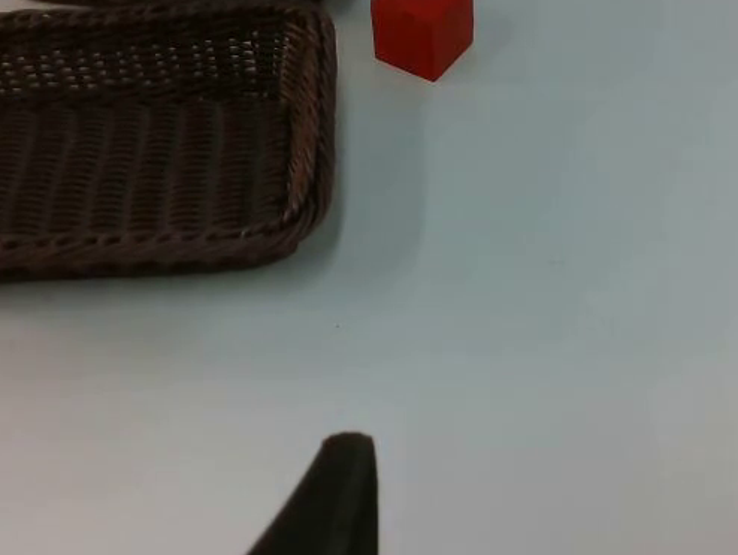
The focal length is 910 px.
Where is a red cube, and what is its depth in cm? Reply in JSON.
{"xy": [422, 17], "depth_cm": 55.9}
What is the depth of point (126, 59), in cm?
56.0
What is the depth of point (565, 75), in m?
0.590
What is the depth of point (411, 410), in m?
0.437
